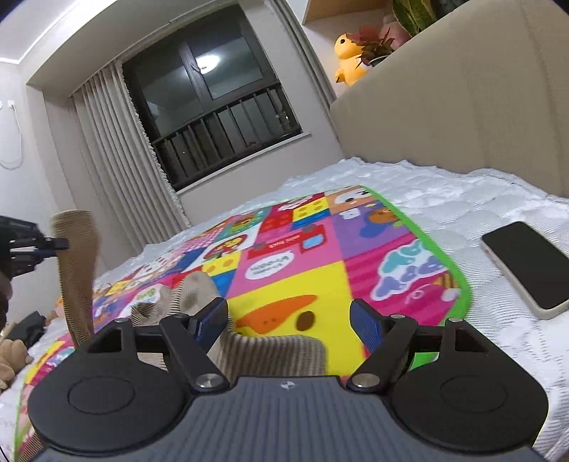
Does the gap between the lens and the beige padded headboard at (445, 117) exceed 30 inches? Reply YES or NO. NO
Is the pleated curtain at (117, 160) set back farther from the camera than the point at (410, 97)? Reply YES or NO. YES
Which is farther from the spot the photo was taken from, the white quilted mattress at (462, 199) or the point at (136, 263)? The point at (136, 263)
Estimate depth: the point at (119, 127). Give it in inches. Approx. 73.1 inches
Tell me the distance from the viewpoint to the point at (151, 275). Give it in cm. Approx. 77.1 centimetres
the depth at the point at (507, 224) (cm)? Approx. 23.3 centimetres
